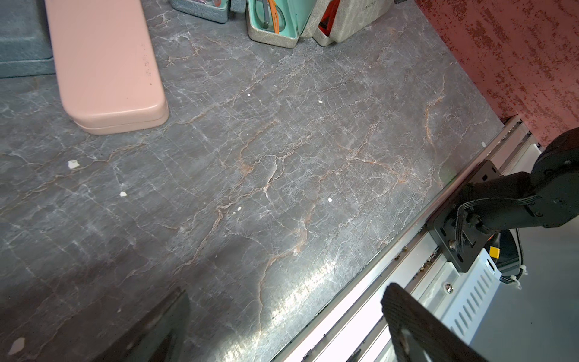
The spot at (174, 49) has a depth from the camera of 22.6 cm.
Looking through the camera, the spot at (139, 67) is about 17.6 cm away.
The extra depth of the spot at (216, 99) over the spot at (56, 263) is 8.0 cm.
The distance of the spot at (209, 200) from the spot at (216, 99) is about 10.7 cm.
